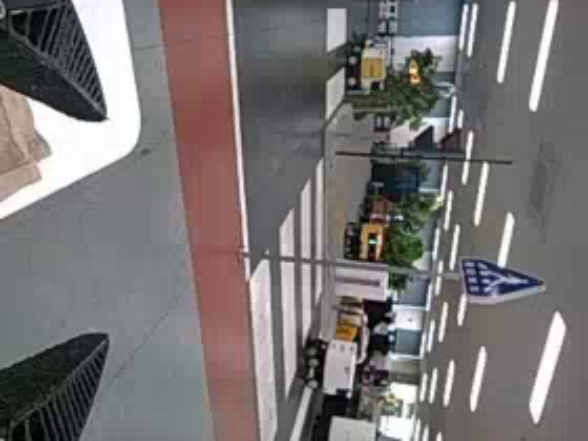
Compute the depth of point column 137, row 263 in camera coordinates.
1945 mm
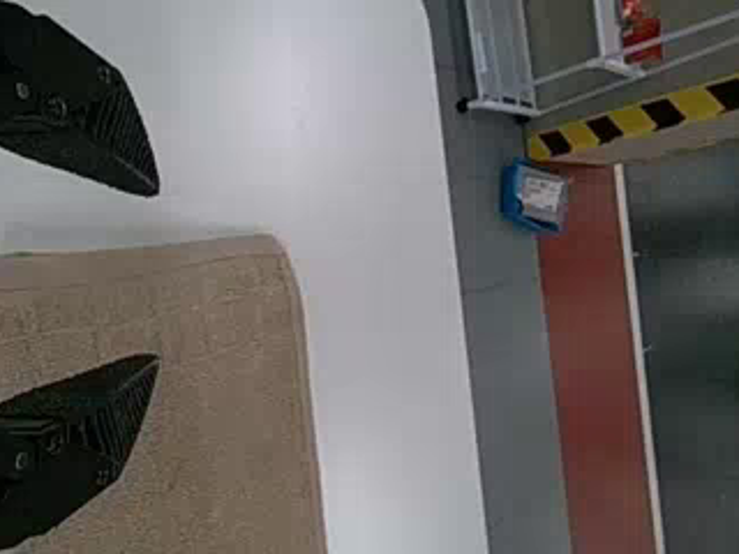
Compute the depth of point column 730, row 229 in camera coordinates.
4087 mm
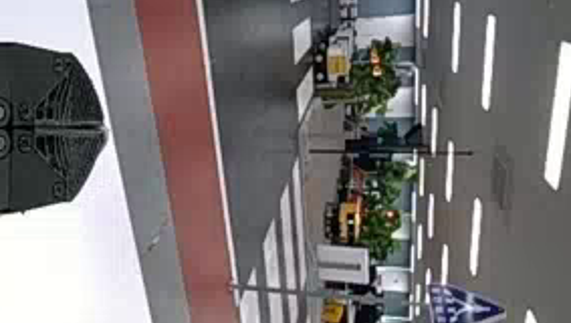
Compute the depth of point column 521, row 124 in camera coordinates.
4865 mm
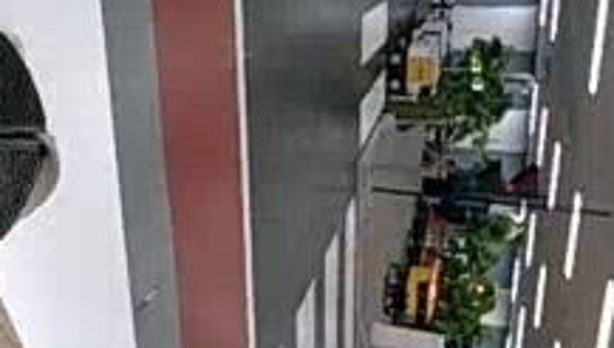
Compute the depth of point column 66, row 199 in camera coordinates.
518 mm
